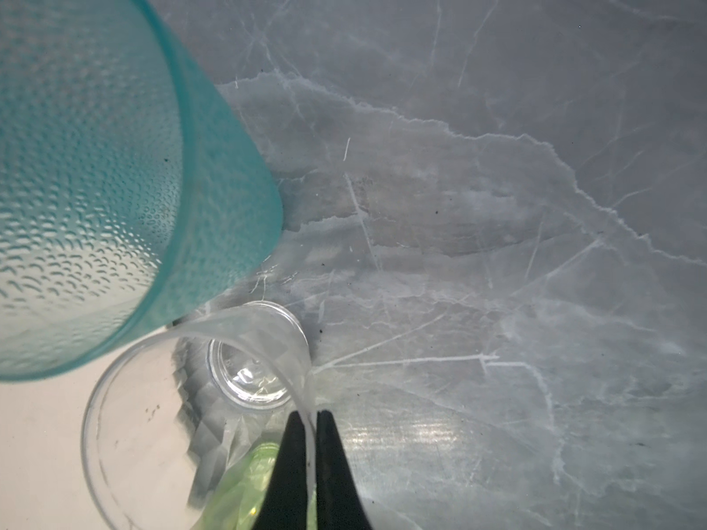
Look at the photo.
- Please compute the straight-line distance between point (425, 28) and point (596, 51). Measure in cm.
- Straight-line distance, point (425, 28) to point (596, 51): 8 cm.
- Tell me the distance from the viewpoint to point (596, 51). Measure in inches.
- The distance from the camera to point (596, 51) is 6 in.
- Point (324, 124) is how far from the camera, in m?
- Relative to the camera, point (324, 124) sits at a depth of 0.16 m.
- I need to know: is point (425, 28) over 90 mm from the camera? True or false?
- True.
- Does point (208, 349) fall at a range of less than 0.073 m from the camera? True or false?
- False.
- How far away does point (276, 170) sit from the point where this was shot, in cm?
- From the lens, point (276, 170) is about 16 cm away.
